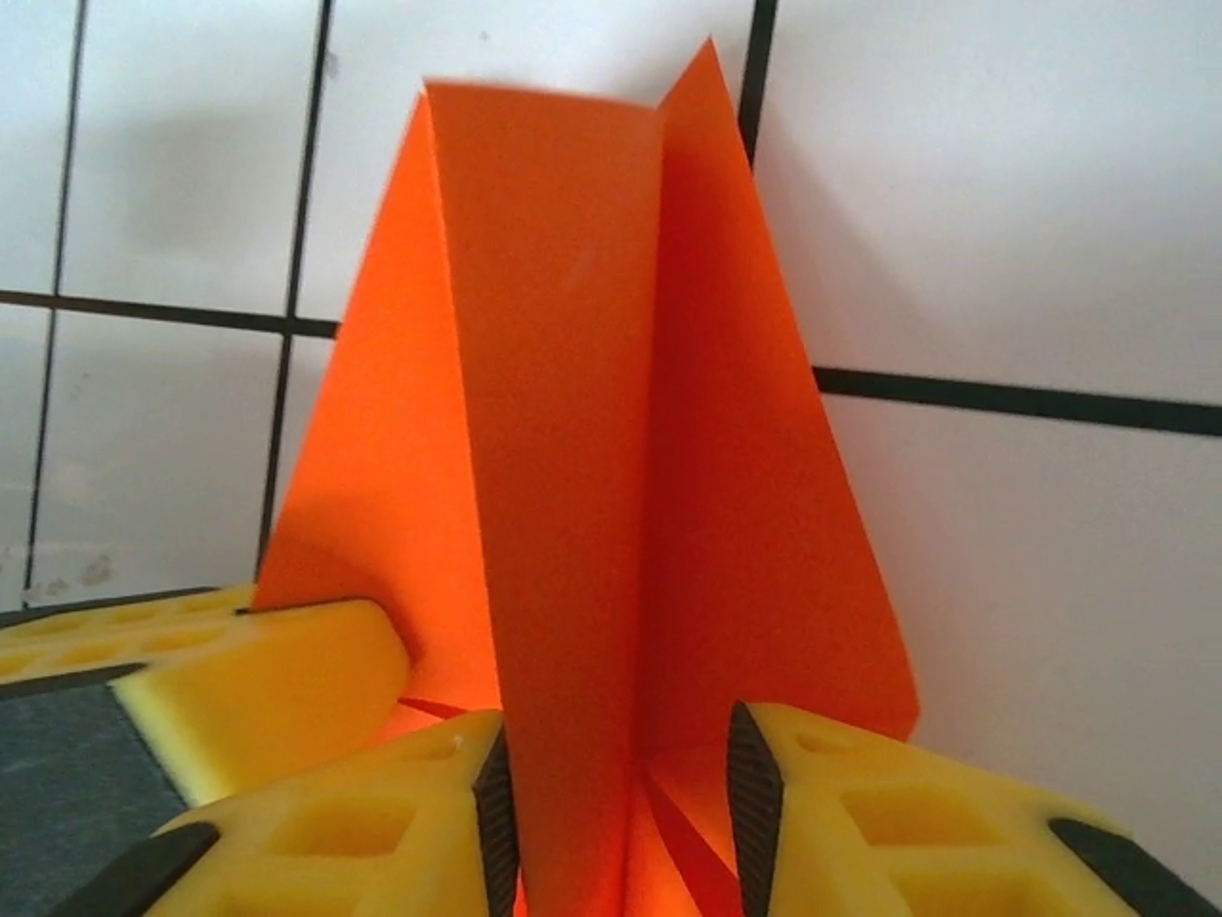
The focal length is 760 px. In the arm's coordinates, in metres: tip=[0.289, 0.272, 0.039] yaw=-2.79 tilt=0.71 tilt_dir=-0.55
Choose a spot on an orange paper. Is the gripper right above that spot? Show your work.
Orange paper: at (690, 564)
Where the gripper would land: (694, 707)
Gap right in the image ≈ 0.000 m
Gap up in the image ≈ 0.021 m
Image right, in the arm's axes = (cos(yaw), sin(yaw)) = (cos(-2.79), sin(-2.79)) = (-0.939, -0.344)
Image up, in the arm's axes = (-sin(yaw), cos(yaw)) = (0.344, -0.939)
Move = gap right × image right + gap up × image up = 0.000 × (-0.939, -0.344) + 0.021 × (0.344, -0.939) = (0.007, -0.020) m
New position = tip + move = (0.289, 0.272) + (0.007, -0.020) = (0.296, 0.252) m
Length of the move = √(0.007² + (-0.020)²) = 0.021 m
Lined up (within 0.02 m)? 0.021 ≥ 0.02, so no
